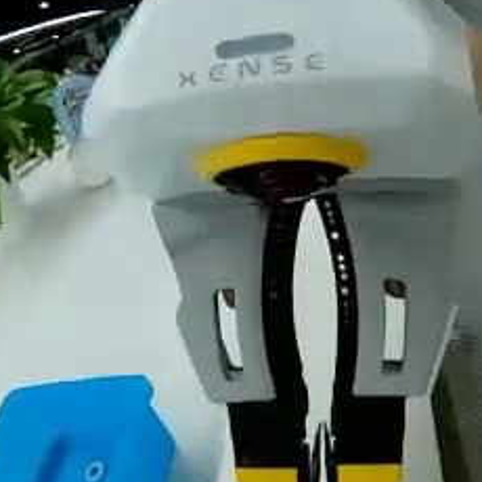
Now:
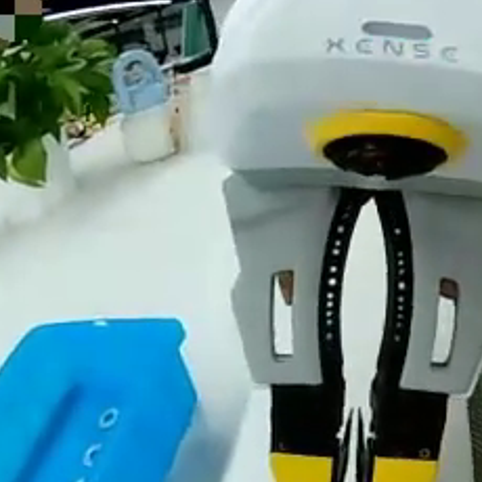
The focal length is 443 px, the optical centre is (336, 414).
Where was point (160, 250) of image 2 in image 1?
[121, 284]
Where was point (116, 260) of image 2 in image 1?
[80, 299]
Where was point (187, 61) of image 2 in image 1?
hidden
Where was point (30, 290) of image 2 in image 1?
[1, 338]
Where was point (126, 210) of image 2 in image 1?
[84, 242]
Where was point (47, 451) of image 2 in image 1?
out of view
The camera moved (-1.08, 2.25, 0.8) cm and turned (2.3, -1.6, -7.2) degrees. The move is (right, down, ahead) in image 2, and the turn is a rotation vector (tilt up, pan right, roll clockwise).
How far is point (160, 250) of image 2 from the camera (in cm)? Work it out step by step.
In image 1: (121, 284)
Lens distortion: too large to triangulate
Depth ≈ 37.7 cm
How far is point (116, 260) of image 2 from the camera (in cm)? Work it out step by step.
In image 1: (80, 299)
Lens distortion: too large to triangulate
Depth ≈ 37.9 cm
